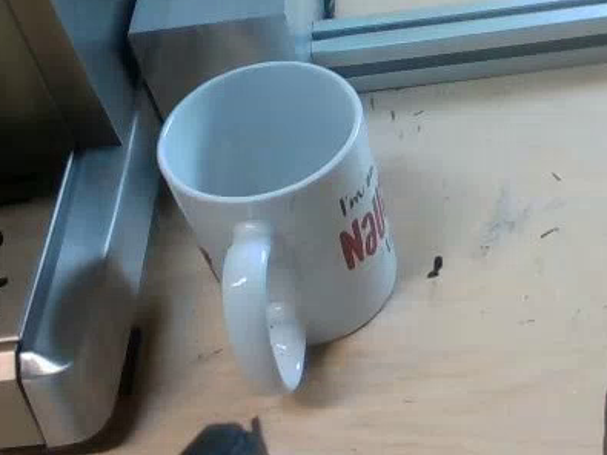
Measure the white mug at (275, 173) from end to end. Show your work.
Real span ≈ 12.0 cm
Edge pixels: (235, 71), (339, 335)
Apparent span = √((339 − 235)² + (335 − 71)²) = 284 px
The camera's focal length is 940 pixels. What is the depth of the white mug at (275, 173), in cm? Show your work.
Distance = focal length × real span / apparent span = 940 × 12.0 / 284 = 39.7 cm
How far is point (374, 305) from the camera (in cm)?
41.2
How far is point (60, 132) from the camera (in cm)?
42.9
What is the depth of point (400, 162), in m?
0.482
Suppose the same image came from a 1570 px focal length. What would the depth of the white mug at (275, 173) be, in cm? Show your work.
Distance = focal length × real span / apparent span = 1570 × 12.0 / 284 = 66.3 cm
